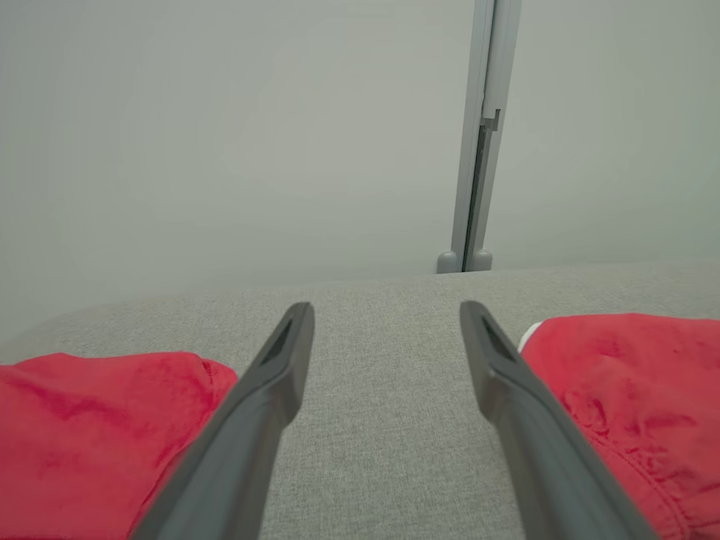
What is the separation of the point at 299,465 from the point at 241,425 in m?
0.159

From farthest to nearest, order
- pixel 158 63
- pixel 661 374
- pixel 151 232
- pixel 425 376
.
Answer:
pixel 151 232
pixel 158 63
pixel 425 376
pixel 661 374

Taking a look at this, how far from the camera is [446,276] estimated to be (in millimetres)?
406

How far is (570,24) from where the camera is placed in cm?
55.1

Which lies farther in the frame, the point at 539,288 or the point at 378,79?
the point at 378,79

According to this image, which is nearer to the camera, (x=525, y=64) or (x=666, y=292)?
(x=666, y=292)

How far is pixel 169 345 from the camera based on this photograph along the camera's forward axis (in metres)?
0.316

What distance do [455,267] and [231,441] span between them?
0.724 m

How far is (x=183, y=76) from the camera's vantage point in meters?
0.572

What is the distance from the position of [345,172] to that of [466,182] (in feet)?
0.730

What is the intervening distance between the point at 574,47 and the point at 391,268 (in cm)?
48.7

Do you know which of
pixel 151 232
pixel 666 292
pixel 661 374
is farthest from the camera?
pixel 151 232

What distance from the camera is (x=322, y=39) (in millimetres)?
558

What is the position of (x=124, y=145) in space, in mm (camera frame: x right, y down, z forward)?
(-366, -195, 611)

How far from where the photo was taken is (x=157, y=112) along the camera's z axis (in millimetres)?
592

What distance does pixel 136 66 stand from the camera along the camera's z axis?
1.846ft

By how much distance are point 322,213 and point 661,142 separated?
65.2 centimetres

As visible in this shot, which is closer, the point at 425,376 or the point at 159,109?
the point at 425,376

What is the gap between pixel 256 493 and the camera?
0.209ft

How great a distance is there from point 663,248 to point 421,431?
0.846 meters

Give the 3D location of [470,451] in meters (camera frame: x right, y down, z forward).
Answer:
(0.063, 0.104, 0.199)

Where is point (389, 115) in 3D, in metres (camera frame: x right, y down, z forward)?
(0.050, -0.254, 0.610)

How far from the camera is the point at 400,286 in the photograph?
0.388 metres
